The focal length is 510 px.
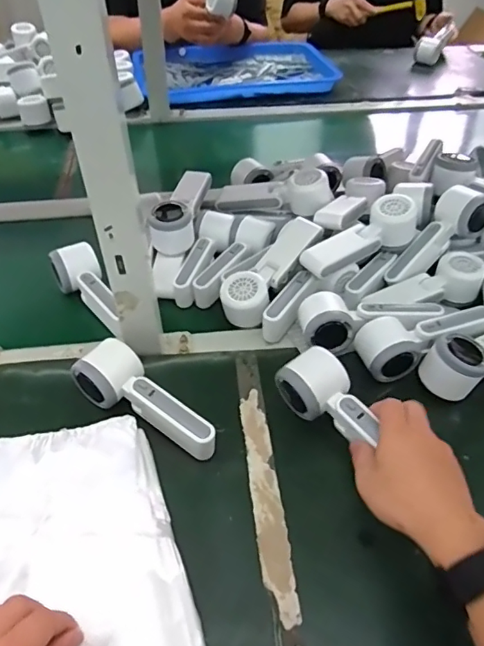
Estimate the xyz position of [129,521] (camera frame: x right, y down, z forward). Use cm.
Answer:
(-9.3, 16.4, 41.9)

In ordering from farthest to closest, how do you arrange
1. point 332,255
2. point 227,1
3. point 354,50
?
point 354,50 → point 227,1 → point 332,255

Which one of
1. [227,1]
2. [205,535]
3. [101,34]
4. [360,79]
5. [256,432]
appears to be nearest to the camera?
[101,34]

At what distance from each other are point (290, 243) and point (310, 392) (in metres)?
0.234

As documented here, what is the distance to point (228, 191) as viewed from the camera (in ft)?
2.490

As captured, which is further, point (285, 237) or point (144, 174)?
point (144, 174)

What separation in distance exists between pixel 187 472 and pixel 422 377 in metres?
0.275

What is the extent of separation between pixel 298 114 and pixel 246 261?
60.0 cm

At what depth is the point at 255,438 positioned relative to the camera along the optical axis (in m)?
0.518

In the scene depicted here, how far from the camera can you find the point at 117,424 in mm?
483

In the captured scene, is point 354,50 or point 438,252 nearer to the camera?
point 438,252

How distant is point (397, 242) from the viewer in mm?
664

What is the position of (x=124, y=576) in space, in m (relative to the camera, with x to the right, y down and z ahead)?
(-0.089, 0.192, 0.384)

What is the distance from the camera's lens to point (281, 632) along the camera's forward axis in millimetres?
398

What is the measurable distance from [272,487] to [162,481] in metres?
0.105

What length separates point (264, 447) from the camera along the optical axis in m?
0.511

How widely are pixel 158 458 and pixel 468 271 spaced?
1.442 feet

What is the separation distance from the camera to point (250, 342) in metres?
0.609

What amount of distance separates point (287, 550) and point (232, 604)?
0.211ft

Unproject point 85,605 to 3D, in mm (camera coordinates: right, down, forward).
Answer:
(-113, 204, 366)

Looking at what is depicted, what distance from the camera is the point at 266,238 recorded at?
701 millimetres

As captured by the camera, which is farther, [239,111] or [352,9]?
[352,9]

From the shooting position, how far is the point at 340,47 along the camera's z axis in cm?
150.3
